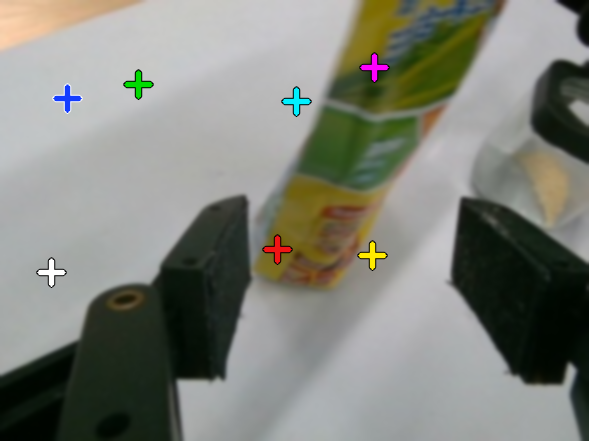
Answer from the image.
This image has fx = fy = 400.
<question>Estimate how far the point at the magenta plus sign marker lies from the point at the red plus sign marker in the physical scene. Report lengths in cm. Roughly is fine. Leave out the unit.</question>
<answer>10</answer>
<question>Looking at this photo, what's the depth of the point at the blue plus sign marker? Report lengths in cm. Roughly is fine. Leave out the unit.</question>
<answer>25</answer>
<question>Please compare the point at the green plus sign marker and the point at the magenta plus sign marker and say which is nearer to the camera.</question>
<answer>point at the magenta plus sign marker</answer>
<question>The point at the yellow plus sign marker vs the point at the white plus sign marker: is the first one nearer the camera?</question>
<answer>No.</answer>
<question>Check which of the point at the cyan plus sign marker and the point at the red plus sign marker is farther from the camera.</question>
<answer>point at the cyan plus sign marker</answer>
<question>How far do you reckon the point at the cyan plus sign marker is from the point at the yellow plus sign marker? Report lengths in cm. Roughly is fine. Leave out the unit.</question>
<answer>13</answer>
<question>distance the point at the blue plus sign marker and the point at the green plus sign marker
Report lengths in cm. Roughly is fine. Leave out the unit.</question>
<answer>4</answer>
